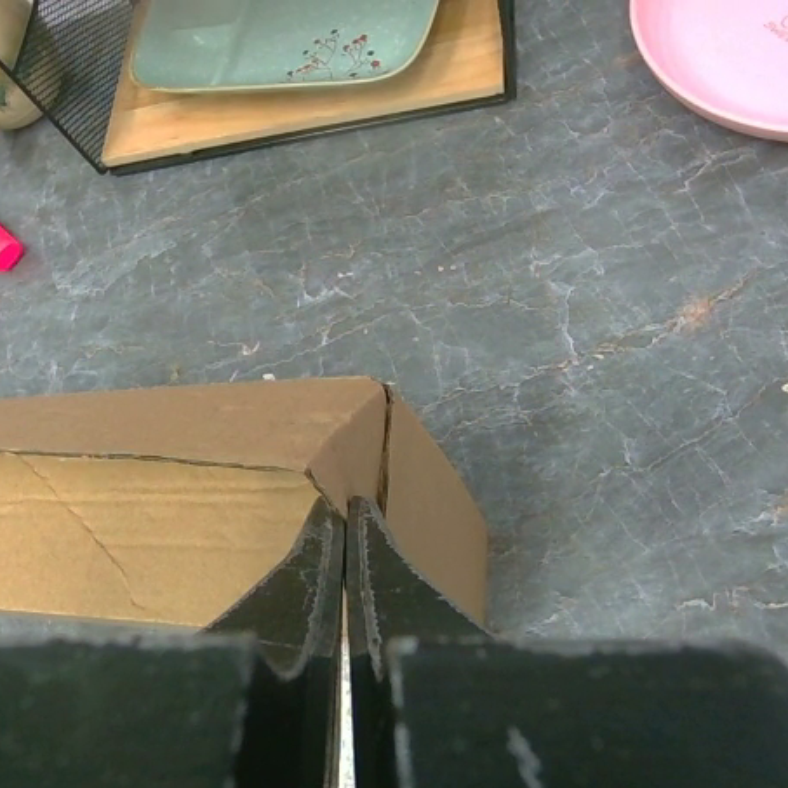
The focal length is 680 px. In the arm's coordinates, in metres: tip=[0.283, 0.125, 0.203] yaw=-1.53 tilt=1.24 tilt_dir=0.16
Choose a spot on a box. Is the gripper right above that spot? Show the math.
Box: at (66, 507)
Going straight down, the gripper lands at: (348, 514)
Error right in the picture ≈ -0.089 m
Error up in the picture ≈ 0.012 m
Picture right, in the arm's axes = (cos(yaw), sin(yaw)) = (cos(-1.53), sin(-1.53)) = (0.041, -0.999)
Picture up, in the arm's axes = (-sin(yaw), cos(yaw)) = (0.999, 0.041)
Move = error right × picture right + error up × picture up = -0.089 × (0.041, -0.999) + 0.012 × (0.999, 0.041) = (0.008, 0.089) m
Goal = tip + move = (0.283, 0.125) + (0.008, 0.089) = (0.291, 0.214) m
Length of the move = √(0.008² + 0.089²) = 0.089 m
Lined up (within 0.02 m)? 0.089 ≥ 0.02, so no
